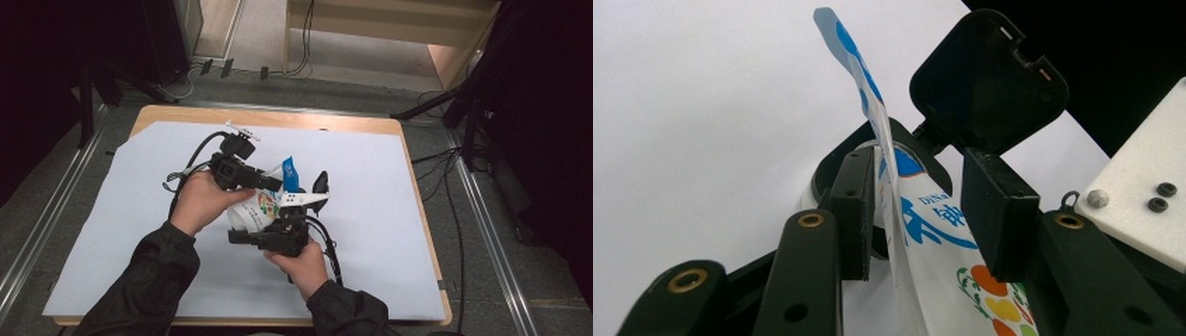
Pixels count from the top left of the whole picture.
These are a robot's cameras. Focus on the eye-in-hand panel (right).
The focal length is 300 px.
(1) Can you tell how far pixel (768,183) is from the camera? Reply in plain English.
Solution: That's 9.2 inches.
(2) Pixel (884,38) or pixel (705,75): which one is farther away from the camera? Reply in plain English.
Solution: The farther one is pixel (884,38).
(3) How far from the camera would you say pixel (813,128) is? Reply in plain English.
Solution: Its depth is about 10.4 inches.
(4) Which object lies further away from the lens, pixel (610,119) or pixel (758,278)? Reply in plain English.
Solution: Pixel (610,119), I'd say.
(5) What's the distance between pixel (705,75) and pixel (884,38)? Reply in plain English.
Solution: About 7.2 inches, straight-line.
